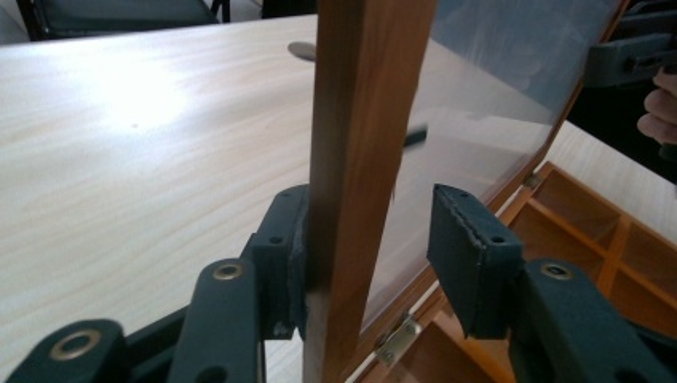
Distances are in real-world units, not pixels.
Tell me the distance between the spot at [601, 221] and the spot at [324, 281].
Just about 10.6 inches.

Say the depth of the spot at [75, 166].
Around 8.7 inches.

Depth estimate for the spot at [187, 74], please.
About 12.6 inches.

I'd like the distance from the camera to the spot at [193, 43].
About 14.2 inches.

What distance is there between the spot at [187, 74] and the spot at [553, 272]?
They're about 13.3 inches apart.

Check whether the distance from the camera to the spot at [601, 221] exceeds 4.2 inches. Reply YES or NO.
YES.

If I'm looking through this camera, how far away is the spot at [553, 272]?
Its depth is about 2.5 inches.

